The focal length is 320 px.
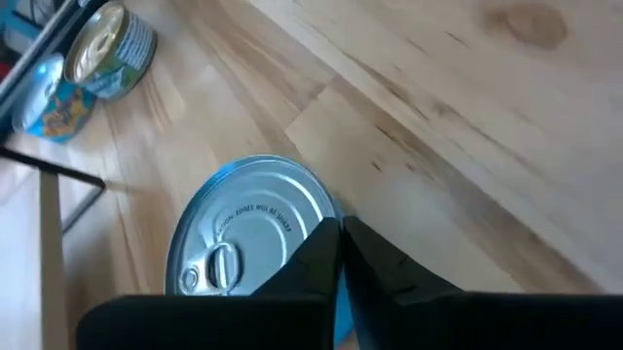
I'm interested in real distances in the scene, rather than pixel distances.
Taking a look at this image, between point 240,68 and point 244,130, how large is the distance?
0.173ft

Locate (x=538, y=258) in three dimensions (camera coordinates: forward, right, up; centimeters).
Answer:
(10.5, 7.6, -2.7)

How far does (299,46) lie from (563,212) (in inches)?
6.31

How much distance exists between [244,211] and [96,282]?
15.9cm

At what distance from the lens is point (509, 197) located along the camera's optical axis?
11.5 cm

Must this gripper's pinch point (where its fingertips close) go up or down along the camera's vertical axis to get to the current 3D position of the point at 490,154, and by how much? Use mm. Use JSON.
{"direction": "up", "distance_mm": 28}

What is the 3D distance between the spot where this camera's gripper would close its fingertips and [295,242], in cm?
2.1

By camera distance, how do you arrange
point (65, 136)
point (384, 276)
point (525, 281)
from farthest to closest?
point (65, 136) → point (525, 281) → point (384, 276)

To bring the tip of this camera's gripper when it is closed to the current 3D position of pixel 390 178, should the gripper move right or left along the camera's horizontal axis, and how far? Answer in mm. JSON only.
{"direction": "right", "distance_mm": 24}

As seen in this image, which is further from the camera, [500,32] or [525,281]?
[500,32]

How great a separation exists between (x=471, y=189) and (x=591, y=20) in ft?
0.261

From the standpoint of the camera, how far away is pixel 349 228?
0.093 meters

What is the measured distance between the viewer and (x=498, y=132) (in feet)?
0.406

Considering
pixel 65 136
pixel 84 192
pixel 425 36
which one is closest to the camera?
pixel 425 36

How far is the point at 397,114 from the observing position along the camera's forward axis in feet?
0.485

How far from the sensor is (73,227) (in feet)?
0.842

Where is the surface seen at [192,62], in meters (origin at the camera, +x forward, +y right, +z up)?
(0.251, -0.097, 0.092)

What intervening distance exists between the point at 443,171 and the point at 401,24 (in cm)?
8.5

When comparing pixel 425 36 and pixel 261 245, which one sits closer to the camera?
pixel 261 245

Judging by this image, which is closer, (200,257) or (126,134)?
(200,257)

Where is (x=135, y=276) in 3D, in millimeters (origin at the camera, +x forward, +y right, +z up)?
(200, -113, -63)

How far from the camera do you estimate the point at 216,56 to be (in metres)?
0.237

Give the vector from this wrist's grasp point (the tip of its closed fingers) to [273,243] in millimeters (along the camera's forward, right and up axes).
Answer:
(14, -26, -7)

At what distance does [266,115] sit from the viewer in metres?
0.190

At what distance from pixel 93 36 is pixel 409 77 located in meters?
0.301

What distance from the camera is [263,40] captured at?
21.6 cm

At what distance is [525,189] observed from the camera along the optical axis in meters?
0.113
